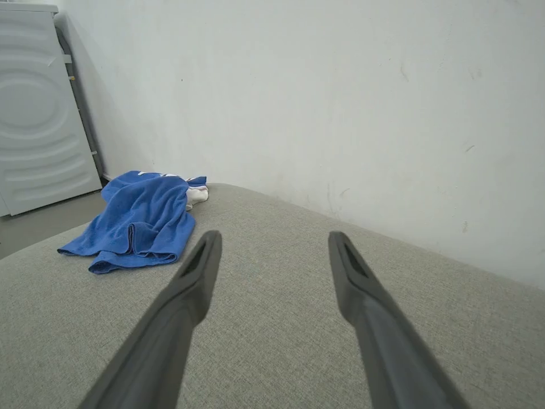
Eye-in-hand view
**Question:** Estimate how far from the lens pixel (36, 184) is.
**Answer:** 135.9 cm

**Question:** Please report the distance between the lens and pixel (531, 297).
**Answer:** 29.7 cm

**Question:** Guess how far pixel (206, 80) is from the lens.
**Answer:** 75.7 cm

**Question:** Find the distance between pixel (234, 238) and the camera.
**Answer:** 39.6 cm

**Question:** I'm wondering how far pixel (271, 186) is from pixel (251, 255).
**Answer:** 39.3 cm

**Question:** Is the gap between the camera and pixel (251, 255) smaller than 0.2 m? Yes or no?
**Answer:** No

